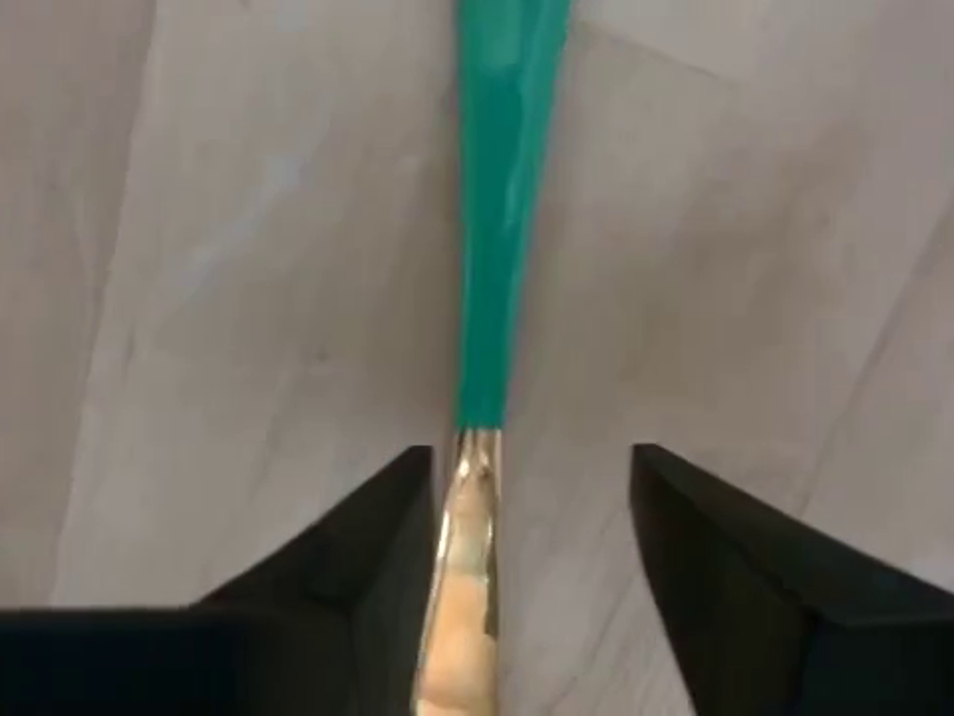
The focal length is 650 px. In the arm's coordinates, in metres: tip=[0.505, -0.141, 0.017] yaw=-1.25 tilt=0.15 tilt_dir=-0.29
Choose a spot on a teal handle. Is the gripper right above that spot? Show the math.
Teal handle: at (511, 30)
Going straight down, the gripper lands at: (514, 435)
Offset right in the image ≈ -0.003 m
Offset up in the image ≈ 0.071 m
Image right, in the arm's axes = (cos(yaw), sin(yaw)) = (cos(-1.25), sin(-1.25)) = (0.315, -0.949)
Image up, in the arm's axes = (-sin(yaw), cos(yaw)) = (0.949, 0.315)
Move = offset right × image right + offset up × image up = -0.003 × (0.315, -0.949) + 0.071 × (0.949, 0.315) = (0.066, 0.025) m
Target = tip + move = (0.505, -0.141) + (0.066, 0.025) = (0.571, -0.116) m
Length of the move = √(0.066² + 0.025²) = 0.071 m
Lined up (within 0.02 m)? 0.071 ≥ 0.02, so no
